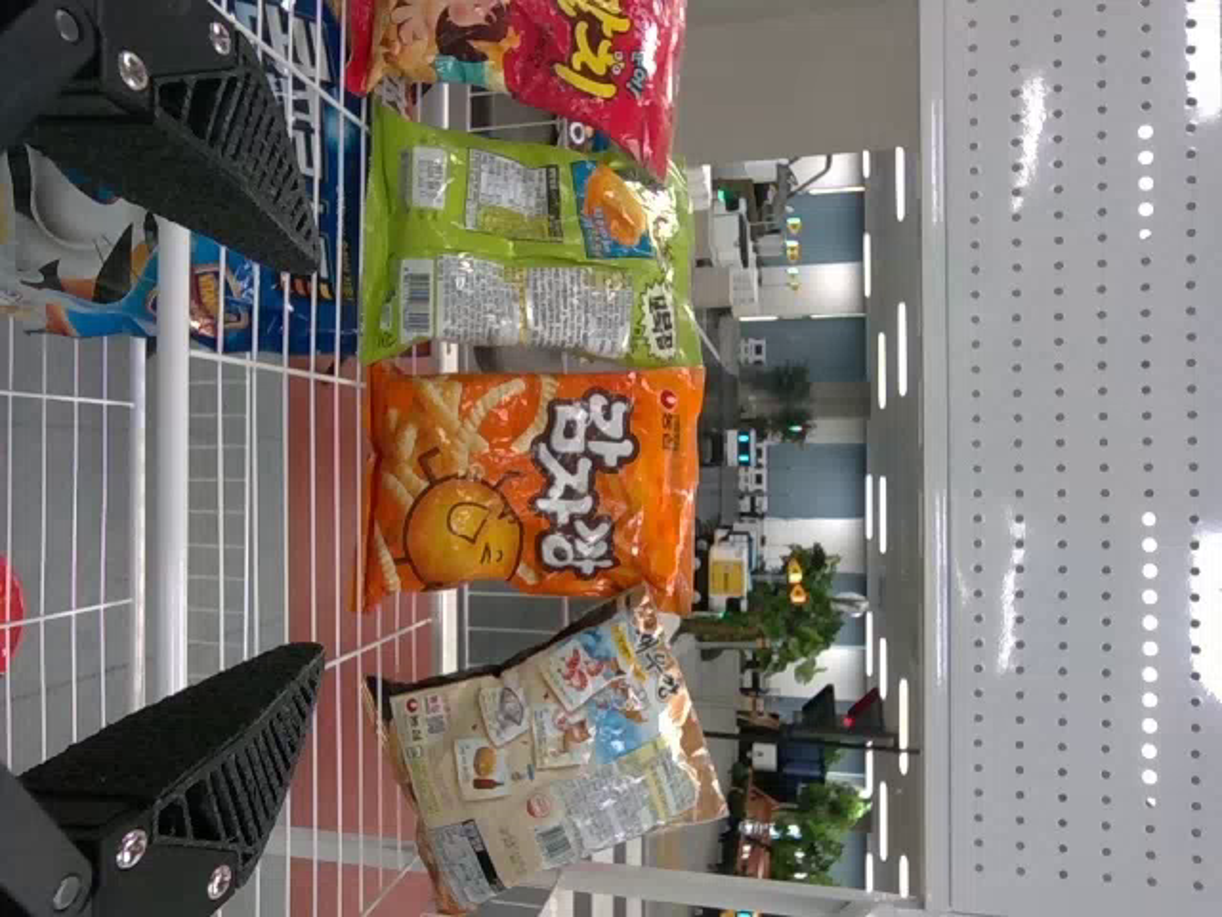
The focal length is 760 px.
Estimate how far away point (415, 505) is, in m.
0.45
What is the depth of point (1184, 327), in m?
0.46
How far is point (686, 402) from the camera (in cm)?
51.8
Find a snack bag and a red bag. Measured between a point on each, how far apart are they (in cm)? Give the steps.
Snack bag: pixel (548, 486), depth ≈ 47.4 cm
Red bag: pixel (596, 62), depth ≈ 47.7 cm
Gap in the image plane ≈ 27.2 cm
Depth gap = 47.7 − 47.4 = 0.3 cm
Distance = √(gap in the image plane² + depth gap²) = √(27.2² + 0.3²) = 27.2 cm
